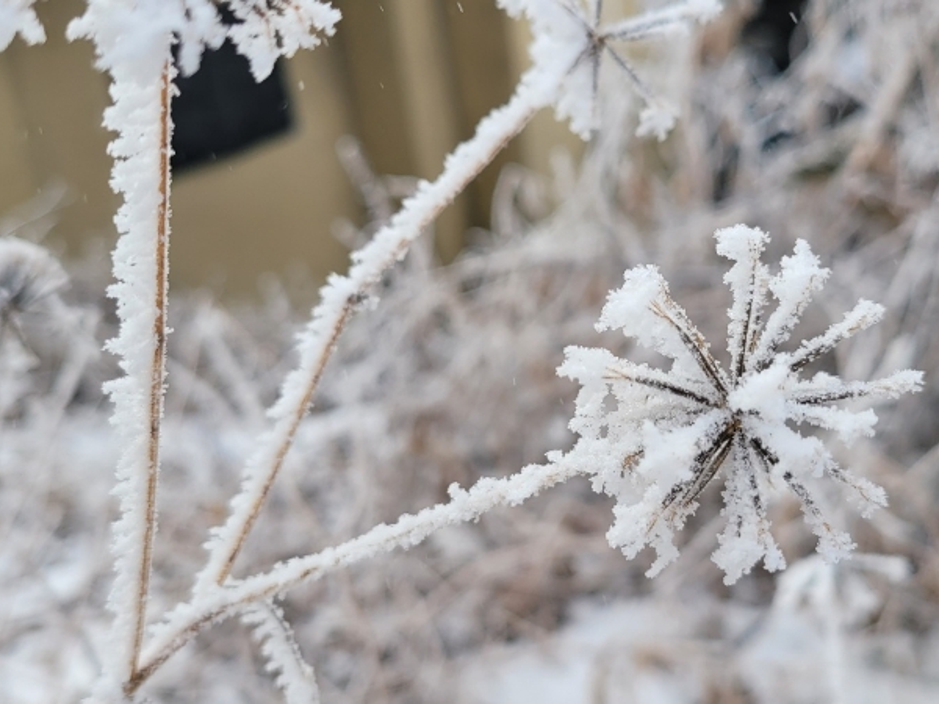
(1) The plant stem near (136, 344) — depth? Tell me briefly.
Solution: Roughly 0.150 m.
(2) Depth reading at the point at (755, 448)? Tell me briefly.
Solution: I'd estimate 0.148 m.
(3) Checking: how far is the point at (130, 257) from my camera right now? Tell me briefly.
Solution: 0.148 m or so.
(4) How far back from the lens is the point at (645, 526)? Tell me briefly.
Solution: Roughly 0.138 m from the viewpoint.
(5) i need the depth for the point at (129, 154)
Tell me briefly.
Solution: I'd estimate 0.145 m.
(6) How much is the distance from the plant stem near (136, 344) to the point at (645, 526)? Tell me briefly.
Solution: Close to 0.079 m.
